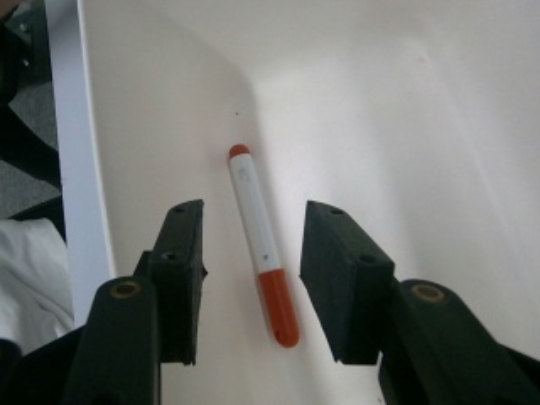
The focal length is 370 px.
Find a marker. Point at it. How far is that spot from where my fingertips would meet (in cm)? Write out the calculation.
Where the fingertips would meet: pixel (246, 223), depth ≈ 11.2 cm
Marker: pixel (279, 307), depth ≈ 22.4 cm
Forward = object depth - fingertip depth = 22.4 - 11.2 = 11.2 cm
Right of the fingertips ≈ 2.9 cm
Down from the fingertips ≈ 5.8 cm
Distance = √(forward² + right² + down²) = √(11.2² + 2.9² + 5.8²) = 12.9 cm
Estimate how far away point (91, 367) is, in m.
0.051
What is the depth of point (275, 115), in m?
0.261
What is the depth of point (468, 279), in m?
0.207
